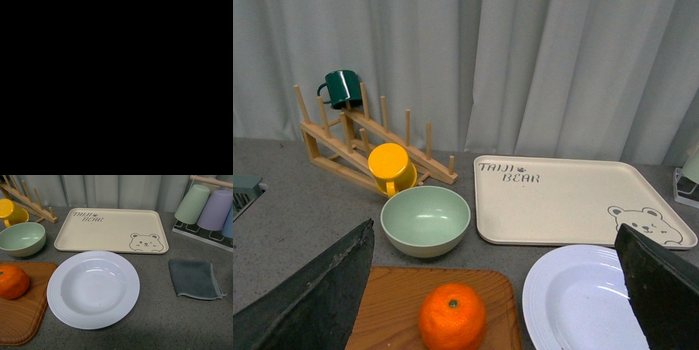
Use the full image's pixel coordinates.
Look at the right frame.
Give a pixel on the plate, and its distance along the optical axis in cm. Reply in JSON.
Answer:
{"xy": [581, 306], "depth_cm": 39.2}

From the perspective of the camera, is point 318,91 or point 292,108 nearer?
point 318,91

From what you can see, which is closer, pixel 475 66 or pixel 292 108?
pixel 475 66

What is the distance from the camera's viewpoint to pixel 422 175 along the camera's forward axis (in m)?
0.62

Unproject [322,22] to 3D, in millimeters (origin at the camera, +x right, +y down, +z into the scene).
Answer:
(-297, -325, 596)

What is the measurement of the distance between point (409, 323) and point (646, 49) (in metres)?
0.67

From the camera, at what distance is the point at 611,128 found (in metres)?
0.69

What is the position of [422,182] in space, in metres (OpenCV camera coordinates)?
(-0.091, 0.005, 0.615)

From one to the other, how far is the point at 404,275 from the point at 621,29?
0.61m

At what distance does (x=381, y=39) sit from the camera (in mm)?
618

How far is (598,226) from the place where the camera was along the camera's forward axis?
0.53m

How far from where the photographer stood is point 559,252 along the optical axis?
1.413ft

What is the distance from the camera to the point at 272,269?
41.4cm

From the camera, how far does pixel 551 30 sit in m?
0.56

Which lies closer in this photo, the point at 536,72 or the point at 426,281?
the point at 426,281

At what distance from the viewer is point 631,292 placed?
9.0 cm

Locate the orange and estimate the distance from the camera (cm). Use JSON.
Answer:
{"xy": [451, 316], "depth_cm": 29.2}

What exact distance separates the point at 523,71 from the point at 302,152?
55.1cm

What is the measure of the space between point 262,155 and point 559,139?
0.71 meters
